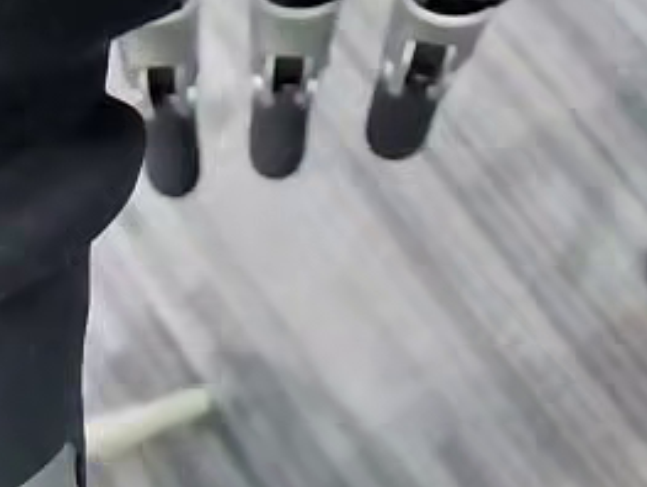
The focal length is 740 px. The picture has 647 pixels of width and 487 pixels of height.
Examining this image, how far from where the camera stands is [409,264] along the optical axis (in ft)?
2.008

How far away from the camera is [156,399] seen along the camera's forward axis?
2.220 feet

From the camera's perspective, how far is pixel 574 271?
578mm

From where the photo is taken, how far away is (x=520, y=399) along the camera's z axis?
0.584 meters

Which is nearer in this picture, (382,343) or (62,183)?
(62,183)

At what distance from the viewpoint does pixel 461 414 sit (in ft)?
1.952

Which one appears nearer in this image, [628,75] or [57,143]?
[57,143]

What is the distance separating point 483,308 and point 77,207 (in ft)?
1.829

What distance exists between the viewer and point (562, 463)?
1.883 feet

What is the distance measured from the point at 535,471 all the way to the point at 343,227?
0.799 ft

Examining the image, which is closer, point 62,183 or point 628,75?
point 62,183

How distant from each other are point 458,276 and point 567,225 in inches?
3.56

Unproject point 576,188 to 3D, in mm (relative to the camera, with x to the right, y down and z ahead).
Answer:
(193, -43, 581)

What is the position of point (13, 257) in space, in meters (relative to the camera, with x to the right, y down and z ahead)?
(-0.025, 0.001, 0.059)

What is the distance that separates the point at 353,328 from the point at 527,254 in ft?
0.497

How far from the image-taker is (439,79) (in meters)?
0.164

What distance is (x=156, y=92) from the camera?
0.150m

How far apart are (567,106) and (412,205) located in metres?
0.139

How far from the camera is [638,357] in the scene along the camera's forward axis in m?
0.563

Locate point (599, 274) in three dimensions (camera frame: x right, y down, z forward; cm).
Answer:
(20.7, 2.3, 57.3)

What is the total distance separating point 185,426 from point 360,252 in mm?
227
